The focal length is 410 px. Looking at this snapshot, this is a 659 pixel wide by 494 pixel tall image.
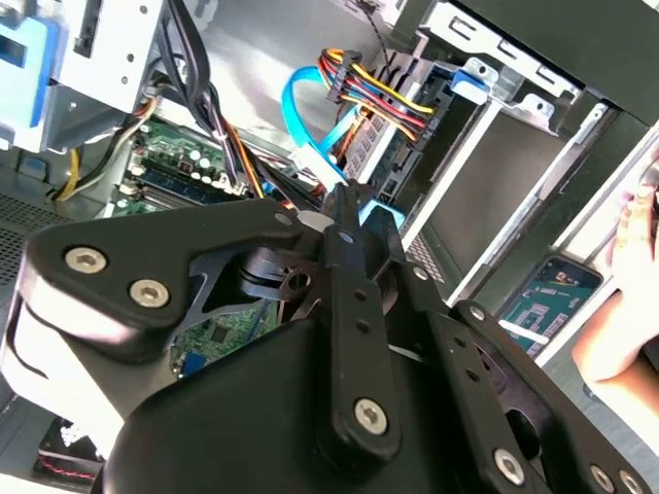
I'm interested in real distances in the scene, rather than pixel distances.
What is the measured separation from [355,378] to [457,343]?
0.036m

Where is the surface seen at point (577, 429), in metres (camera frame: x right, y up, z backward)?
(0.053, -0.040, -0.086)

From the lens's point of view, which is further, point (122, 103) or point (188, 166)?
point (188, 166)

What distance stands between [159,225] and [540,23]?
0.560ft

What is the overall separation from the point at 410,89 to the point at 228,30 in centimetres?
18.4

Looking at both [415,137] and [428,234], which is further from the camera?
[428,234]

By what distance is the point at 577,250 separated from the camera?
1.412 feet

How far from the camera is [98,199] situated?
1.191 ft

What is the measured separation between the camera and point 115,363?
0.067m

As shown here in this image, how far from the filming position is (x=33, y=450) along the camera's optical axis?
0.309 meters

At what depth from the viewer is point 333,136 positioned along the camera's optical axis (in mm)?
292

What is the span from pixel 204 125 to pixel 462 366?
24.5 cm

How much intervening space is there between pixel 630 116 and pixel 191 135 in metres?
0.297

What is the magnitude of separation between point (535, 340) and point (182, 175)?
0.421 m

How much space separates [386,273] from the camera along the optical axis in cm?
12.8

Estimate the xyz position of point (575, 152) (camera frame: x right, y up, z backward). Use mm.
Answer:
(121, 45, -198)

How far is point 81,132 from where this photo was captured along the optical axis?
0.220 m

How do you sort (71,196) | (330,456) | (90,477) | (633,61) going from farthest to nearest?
(71,196) > (90,477) > (633,61) > (330,456)

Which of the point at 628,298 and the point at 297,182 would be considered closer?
the point at 297,182

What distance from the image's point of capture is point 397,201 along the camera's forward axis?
0.726 ft

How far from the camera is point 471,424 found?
0.070m

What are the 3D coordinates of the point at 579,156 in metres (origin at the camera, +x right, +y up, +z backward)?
(0.122, 0.043, -0.197)

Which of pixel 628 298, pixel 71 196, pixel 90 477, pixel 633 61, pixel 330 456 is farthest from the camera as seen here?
pixel 628 298
